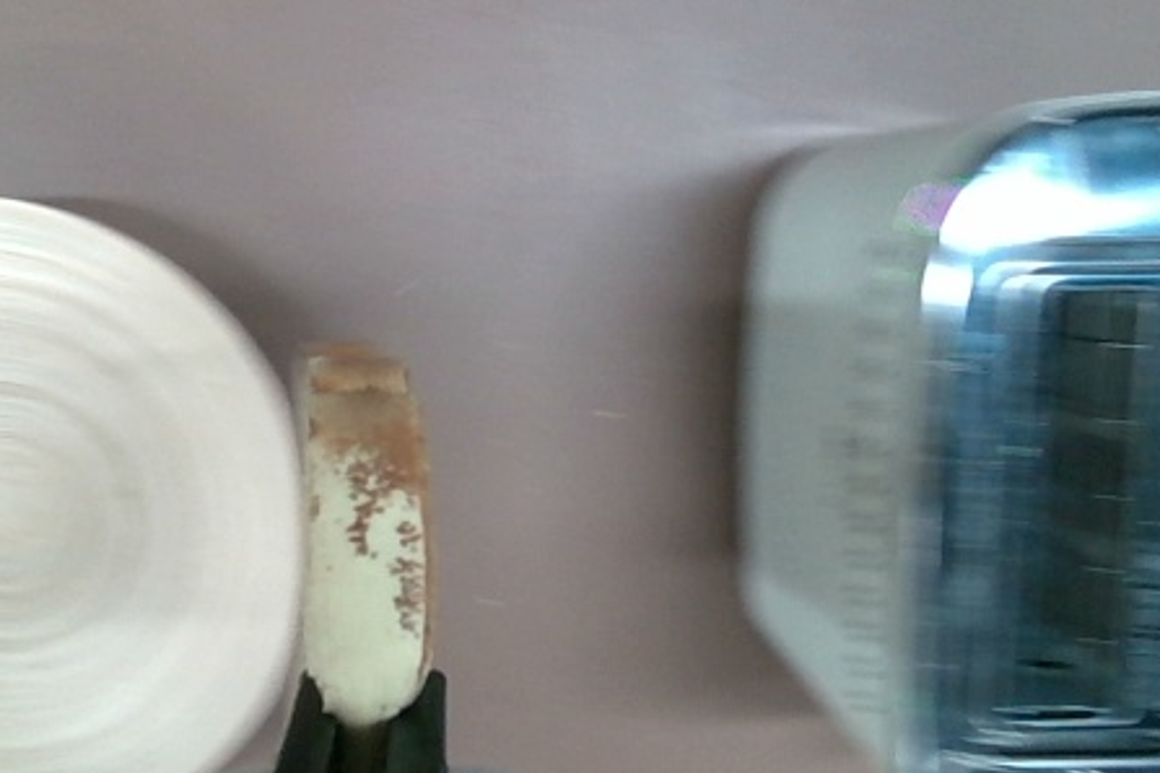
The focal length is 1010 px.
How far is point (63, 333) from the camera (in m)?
0.453
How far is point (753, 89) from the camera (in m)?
0.464
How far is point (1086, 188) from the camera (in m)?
0.294
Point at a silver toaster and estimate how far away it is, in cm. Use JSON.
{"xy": [1054, 486], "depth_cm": 31.7}
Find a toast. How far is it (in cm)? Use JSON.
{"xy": [367, 540], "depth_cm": 14.1}
